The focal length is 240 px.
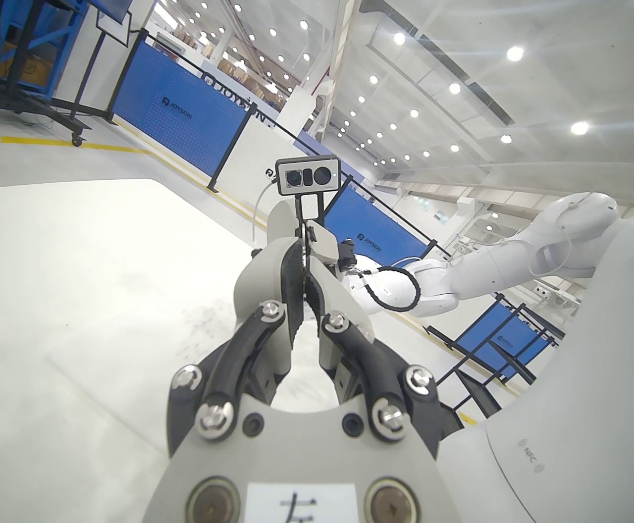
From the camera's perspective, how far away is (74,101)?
2150mm

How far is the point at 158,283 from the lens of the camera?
35.0 cm

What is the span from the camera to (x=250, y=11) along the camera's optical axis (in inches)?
170.58

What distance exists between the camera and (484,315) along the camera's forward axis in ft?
11.354

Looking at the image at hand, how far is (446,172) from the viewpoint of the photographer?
18.466 feet

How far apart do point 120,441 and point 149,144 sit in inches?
137.05

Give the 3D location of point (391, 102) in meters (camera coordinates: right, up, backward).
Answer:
(1.793, 3.415, -4.954)

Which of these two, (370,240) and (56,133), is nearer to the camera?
(56,133)

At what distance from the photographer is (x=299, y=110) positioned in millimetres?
4732

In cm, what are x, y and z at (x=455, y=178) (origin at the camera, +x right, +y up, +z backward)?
(354.2, 200.2, -554.2)

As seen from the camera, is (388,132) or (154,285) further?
(388,132)

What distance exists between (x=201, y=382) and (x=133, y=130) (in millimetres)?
3690

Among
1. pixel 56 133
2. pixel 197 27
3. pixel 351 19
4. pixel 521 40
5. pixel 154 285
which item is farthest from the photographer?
pixel 197 27

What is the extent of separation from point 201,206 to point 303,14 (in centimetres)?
405.2

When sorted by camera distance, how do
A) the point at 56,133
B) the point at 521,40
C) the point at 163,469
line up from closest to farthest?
the point at 163,469 < the point at 56,133 < the point at 521,40

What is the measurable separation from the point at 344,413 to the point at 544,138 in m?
5.436

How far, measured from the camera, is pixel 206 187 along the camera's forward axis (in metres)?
2.932

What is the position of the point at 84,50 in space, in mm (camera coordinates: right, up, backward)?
(-2089, 1977, -1933)

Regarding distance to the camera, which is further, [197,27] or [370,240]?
[197,27]

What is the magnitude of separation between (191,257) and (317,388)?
1.084 feet

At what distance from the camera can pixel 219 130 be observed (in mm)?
2712

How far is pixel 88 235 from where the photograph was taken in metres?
0.330

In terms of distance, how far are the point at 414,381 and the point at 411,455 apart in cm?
2.1
